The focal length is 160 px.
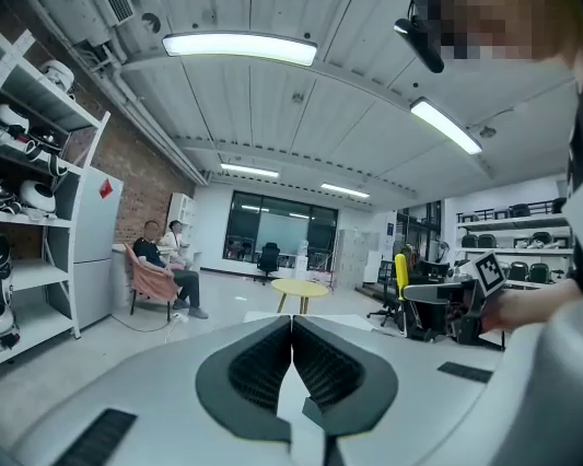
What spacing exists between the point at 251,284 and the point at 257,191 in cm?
265.3

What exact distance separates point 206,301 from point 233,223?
8.355 ft

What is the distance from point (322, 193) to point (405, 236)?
12.938 feet

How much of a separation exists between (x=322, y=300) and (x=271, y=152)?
3370 mm

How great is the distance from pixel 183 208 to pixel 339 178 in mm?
3871

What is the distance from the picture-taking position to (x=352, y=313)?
2935 mm

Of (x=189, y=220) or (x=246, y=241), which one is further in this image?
(x=246, y=241)

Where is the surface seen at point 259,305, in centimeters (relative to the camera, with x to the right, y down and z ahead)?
(-57.3, 132.3, 282.6)

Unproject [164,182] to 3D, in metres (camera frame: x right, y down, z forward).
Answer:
(-2.733, -1.103, 2.966)

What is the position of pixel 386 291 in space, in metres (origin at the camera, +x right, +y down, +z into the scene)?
(1.614, 0.993, 2.503)

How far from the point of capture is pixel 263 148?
10.088ft

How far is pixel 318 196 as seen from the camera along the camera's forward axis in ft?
16.619

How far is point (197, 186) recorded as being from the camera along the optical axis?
4.520 metres

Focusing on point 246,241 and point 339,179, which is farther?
point 246,241

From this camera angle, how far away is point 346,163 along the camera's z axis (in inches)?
125.52

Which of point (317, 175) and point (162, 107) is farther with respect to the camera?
point (317, 175)

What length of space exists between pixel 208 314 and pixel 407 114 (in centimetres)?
359.3

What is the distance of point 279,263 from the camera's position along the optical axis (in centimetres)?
486.8

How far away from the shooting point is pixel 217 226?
14.995 ft

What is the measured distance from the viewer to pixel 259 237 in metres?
4.743

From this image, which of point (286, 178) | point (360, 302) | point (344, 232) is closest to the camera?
point (360, 302)

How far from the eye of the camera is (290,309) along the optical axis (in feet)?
9.420

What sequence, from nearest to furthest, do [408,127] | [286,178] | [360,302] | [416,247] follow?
[408,127], [360,302], [286,178], [416,247]
